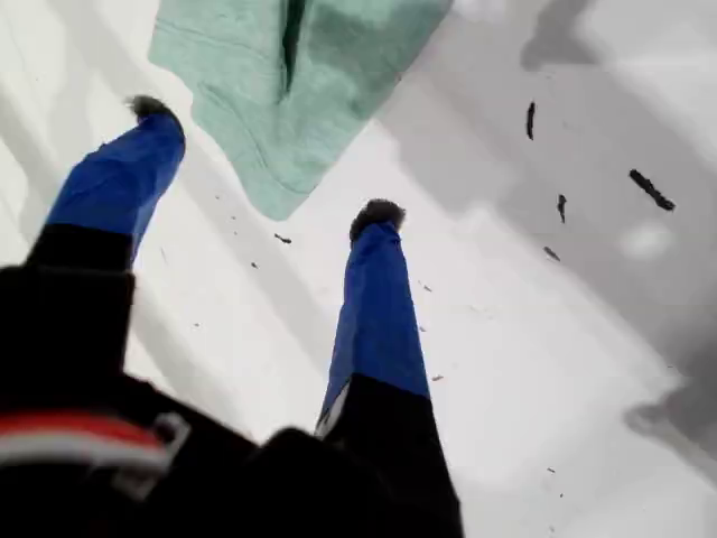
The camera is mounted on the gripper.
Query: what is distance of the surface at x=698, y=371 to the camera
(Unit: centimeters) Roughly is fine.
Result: Approx. 19 centimeters.
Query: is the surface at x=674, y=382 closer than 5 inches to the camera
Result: No.
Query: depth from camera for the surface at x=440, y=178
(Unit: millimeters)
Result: Approx. 226 millimeters.
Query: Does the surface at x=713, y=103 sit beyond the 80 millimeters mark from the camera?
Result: Yes.
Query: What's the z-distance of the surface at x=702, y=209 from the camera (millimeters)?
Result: Approx. 173 millimeters.
